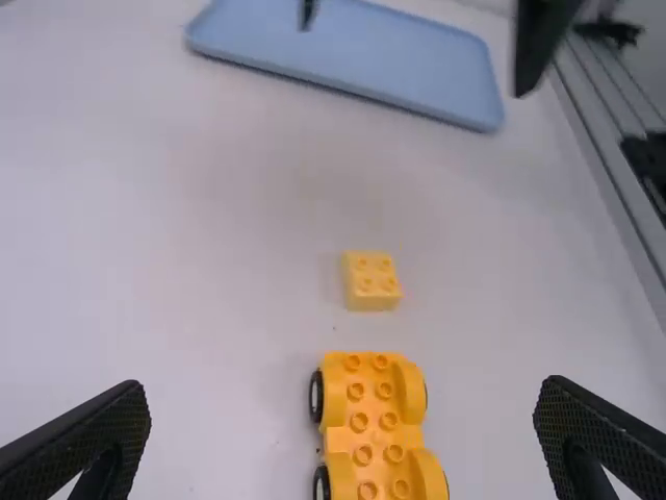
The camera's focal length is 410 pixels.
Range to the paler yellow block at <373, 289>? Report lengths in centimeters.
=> 26.9cm
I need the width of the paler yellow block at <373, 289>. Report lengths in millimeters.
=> 37mm
